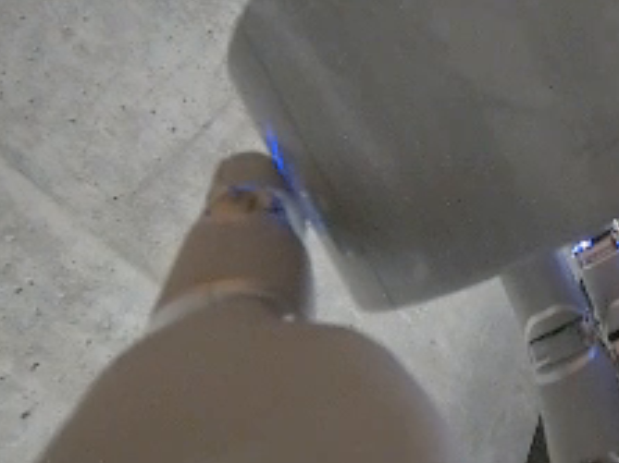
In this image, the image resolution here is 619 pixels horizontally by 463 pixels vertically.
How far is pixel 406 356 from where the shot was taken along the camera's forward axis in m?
1.327

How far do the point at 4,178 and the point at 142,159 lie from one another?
0.562 ft

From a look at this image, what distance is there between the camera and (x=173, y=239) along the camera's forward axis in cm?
109.5

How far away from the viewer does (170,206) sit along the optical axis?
1.106 metres

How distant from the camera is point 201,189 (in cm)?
113.9

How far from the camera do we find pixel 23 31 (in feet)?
3.467

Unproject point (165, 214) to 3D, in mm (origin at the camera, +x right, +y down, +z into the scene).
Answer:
(-198, -19, 1099)

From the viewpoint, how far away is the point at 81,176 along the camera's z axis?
1049 mm

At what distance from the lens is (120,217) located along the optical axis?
1.064 m

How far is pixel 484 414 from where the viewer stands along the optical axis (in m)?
1.431

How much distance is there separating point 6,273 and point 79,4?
0.379 metres

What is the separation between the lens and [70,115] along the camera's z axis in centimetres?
106.2

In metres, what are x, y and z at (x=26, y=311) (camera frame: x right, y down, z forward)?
(-0.335, 0.101, 0.977)

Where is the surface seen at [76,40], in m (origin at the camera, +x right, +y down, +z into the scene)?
(-0.302, -0.247, 1.090)
